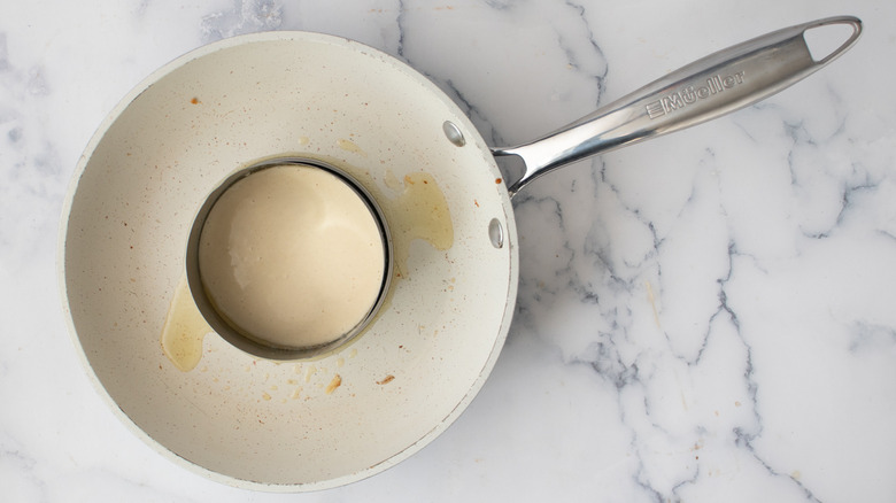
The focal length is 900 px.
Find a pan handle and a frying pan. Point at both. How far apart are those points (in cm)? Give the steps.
Pan handle: at (688, 95), depth ≈ 38.1 cm
Frying pan: at (393, 167), depth ≈ 43.9 cm
Difference across the image ≈ 13.1 cm
Depth difference = 43.9 - 38.1 = 5.8 cm
Total distance = sqrt(difference across the image^2 + depth difference^2) = sqrt(13.1^2 + 5.8^2) = 14.3 cm
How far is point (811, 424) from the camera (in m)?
0.449
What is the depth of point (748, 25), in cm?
44.0
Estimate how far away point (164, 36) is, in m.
0.453
